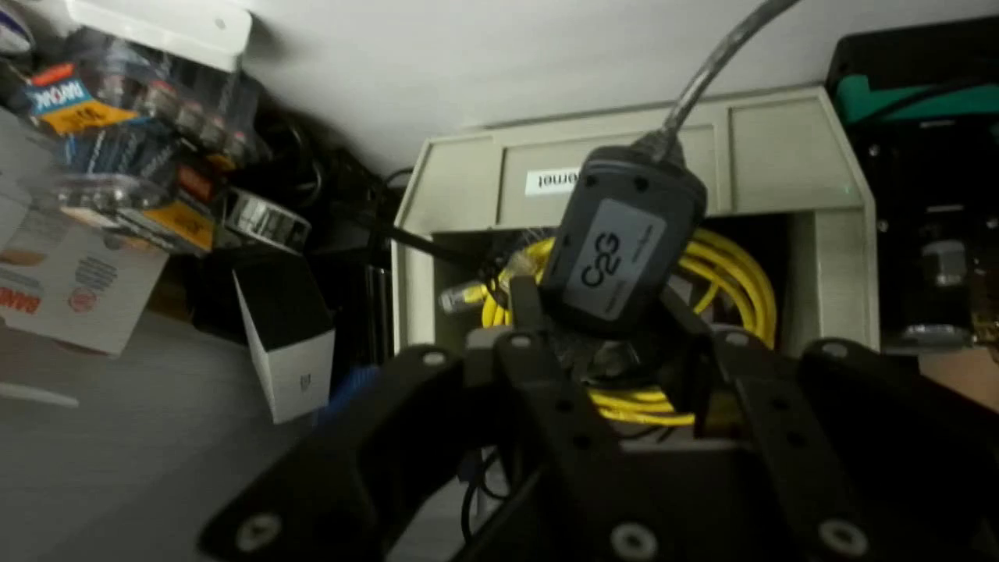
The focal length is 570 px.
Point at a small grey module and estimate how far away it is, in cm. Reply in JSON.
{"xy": [626, 232], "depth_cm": 15.2}
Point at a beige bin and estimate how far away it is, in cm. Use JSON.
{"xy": [768, 151], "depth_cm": 23.0}
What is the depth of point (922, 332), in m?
0.236
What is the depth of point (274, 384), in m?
0.393
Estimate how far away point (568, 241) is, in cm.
15.7
